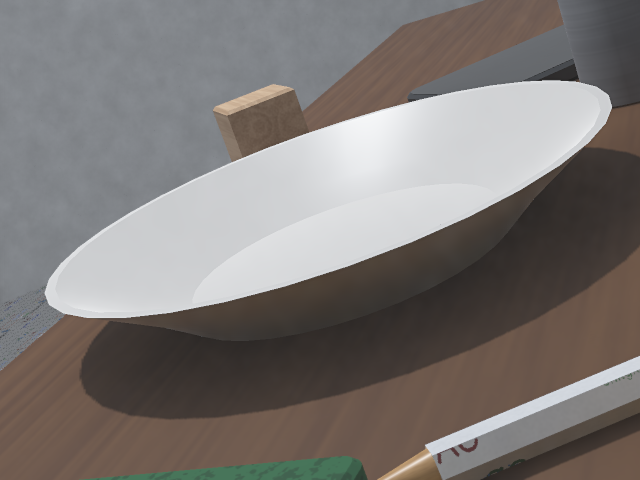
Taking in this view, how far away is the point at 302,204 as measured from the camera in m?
0.370

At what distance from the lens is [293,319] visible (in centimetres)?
26.6

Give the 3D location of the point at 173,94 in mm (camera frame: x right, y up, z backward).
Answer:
(-513, 510, -3890)

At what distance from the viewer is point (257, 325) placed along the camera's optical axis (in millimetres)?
268

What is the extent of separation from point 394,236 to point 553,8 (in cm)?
36.4

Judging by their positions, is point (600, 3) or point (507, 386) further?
point (600, 3)

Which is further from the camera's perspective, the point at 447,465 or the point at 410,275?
the point at 410,275

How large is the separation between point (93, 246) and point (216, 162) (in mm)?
3666

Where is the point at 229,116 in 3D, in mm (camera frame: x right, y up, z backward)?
(-38, 51, -461)

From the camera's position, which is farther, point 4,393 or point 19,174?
point 19,174

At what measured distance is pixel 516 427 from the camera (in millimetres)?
182

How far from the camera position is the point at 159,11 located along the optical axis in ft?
12.578

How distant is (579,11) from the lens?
0.373m

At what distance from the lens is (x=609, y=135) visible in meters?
0.351

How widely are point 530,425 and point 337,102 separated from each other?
16.23 inches

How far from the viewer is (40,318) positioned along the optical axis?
3392mm

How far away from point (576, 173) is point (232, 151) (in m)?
0.195
